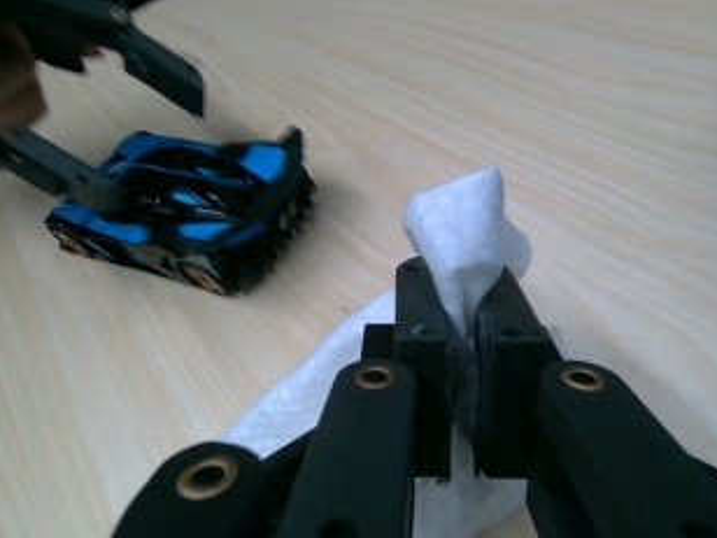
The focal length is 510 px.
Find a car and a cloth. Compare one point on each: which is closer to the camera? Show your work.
Car: pixel (217, 196), depth ~ 20.3 cm
Cloth: pixel (469, 241), depth ~ 9.4 cm
Compare the depths: 9.4 < 20.3
Closer: cloth
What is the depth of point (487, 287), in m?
0.092
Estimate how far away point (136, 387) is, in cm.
18.6
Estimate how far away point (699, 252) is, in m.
0.164
